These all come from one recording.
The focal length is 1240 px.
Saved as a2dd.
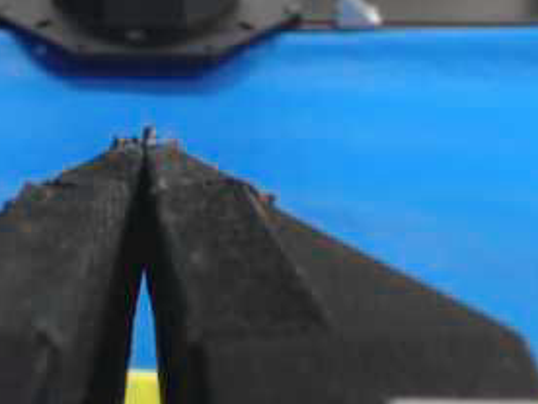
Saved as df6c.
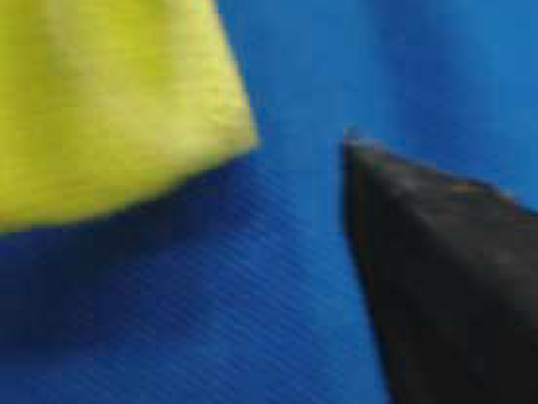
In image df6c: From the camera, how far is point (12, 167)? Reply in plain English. Roughly 16.4cm from the viewpoint.
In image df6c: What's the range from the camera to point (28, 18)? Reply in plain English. Approximately 16.5cm.
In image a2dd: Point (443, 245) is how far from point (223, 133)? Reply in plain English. My estimate is 13.7cm.
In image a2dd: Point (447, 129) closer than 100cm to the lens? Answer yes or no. yes
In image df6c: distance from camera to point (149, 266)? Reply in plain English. About 18.5cm from the camera.
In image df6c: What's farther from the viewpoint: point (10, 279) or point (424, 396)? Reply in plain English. Point (10, 279) is deeper.
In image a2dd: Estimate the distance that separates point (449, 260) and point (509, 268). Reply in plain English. Roughly 2.8cm.
